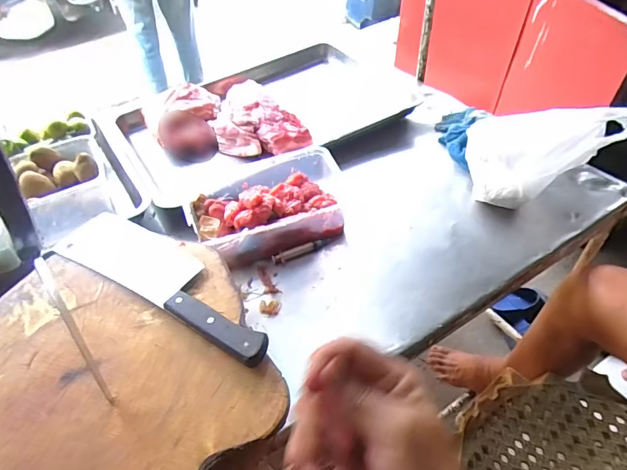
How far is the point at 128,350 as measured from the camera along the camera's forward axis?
48.6cm

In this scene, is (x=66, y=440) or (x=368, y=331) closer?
(x=66, y=440)

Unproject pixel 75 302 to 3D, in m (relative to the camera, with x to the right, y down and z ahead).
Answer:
(-0.294, 0.084, 0.533)

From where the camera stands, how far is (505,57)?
1.594 meters

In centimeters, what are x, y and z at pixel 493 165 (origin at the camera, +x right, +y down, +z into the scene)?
(29.6, -11.3, 72.5)

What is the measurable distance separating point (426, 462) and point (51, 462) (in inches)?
14.40

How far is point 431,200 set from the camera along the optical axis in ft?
2.661

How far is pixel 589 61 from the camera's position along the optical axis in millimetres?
1158

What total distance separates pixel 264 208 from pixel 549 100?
1080mm

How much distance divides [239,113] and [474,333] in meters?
0.987

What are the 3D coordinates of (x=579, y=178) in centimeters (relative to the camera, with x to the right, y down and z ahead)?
(47.4, -10.0, 78.9)

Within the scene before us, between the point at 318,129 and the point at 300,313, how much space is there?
1.353 ft

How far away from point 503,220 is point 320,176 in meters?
0.318

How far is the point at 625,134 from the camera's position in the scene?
671 millimetres

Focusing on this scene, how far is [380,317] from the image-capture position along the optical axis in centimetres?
61.3

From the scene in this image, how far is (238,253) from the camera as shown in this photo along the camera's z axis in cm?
66.8

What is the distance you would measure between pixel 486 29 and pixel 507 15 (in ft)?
0.263

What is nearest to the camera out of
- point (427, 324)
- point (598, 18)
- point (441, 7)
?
point (427, 324)

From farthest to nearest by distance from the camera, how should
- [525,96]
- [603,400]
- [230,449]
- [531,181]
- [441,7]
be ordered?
[441,7]
[525,96]
[603,400]
[531,181]
[230,449]

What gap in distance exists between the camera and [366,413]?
0.241 m

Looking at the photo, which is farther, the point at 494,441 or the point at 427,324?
the point at 494,441

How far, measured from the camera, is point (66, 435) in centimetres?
41.8
